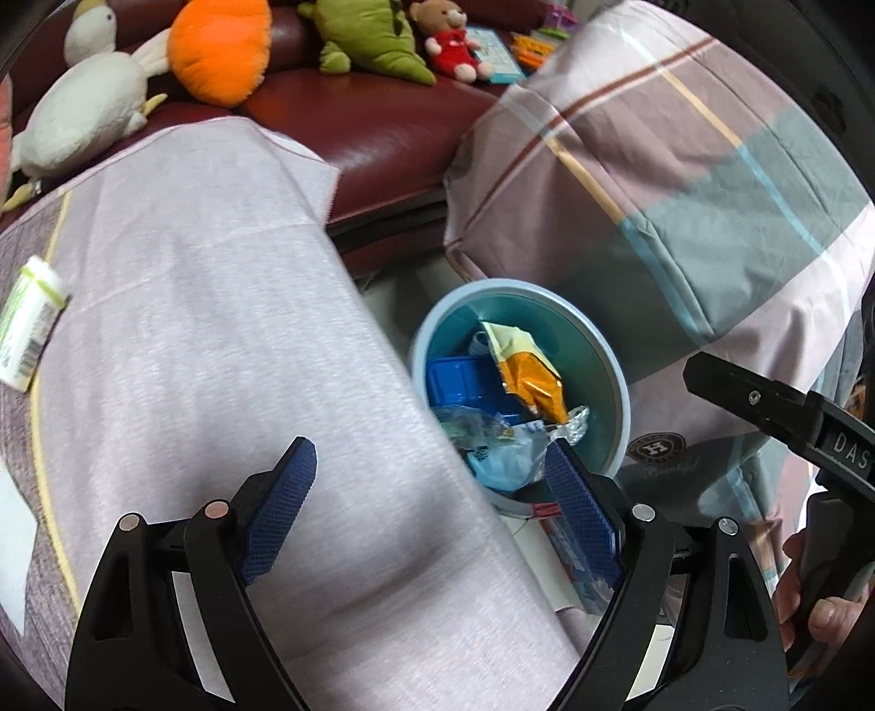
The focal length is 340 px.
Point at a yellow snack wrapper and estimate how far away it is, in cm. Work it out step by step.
Position in the image: (542, 388)
Edge pixels: (489, 322), (562, 423)
Span in pixels = √((562 - 489)² + (423 - 322)²) = 125 px
Physical span ≈ 13.8 cm
Distance = focal length · physical span / span in pixels = 340 · 13.8 / 125 = 37.5 cm
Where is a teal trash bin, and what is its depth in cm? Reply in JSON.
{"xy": [566, 337], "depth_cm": 35.7}
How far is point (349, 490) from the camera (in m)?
0.154
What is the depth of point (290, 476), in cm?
9.2
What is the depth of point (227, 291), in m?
0.182
